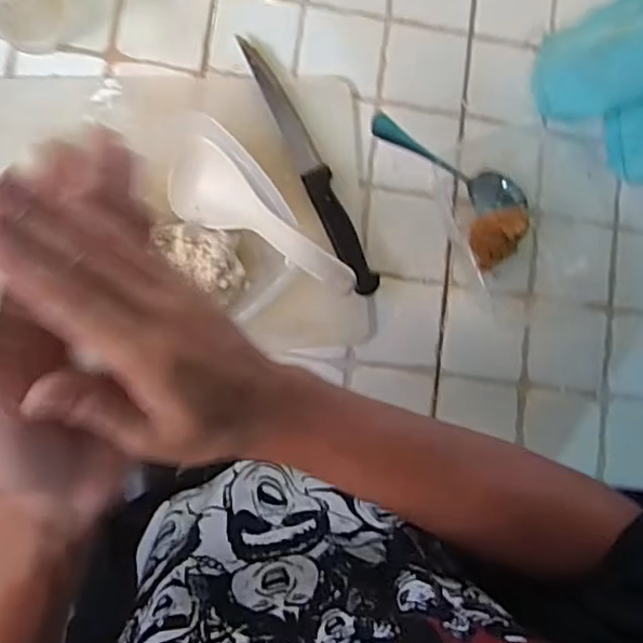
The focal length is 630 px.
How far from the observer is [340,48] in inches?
23.11

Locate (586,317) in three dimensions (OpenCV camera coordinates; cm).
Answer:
(25.5, -0.5, 62.0)

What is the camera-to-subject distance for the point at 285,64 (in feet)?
1.90

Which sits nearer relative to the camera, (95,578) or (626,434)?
(95,578)

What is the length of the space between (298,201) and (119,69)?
20.1 cm

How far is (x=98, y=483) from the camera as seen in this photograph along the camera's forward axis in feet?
0.96

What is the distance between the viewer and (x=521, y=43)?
0.62 metres

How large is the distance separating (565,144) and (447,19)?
0.17 meters

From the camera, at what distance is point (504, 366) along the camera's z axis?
1.986 feet

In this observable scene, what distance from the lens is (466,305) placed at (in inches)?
23.59

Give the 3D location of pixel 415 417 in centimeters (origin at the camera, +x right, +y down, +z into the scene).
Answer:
(5.4, 5.5, 36.5)

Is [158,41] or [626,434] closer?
[158,41]

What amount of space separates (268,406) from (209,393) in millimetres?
41

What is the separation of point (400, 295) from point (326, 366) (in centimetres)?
9.7

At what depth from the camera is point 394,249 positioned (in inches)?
23.27

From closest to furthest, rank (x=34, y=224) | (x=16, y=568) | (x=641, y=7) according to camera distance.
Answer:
(x=34, y=224)
(x=16, y=568)
(x=641, y=7)

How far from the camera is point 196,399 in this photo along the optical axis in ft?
0.95

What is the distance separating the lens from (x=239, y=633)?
1.027 ft

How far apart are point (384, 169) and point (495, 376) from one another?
0.22 metres

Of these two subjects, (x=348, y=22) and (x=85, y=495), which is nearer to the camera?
(x=85, y=495)

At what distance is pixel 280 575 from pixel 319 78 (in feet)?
1.41

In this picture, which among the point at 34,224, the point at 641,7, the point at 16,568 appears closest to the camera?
the point at 34,224

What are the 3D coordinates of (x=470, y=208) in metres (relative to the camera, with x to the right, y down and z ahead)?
(0.139, -0.106, 0.590)
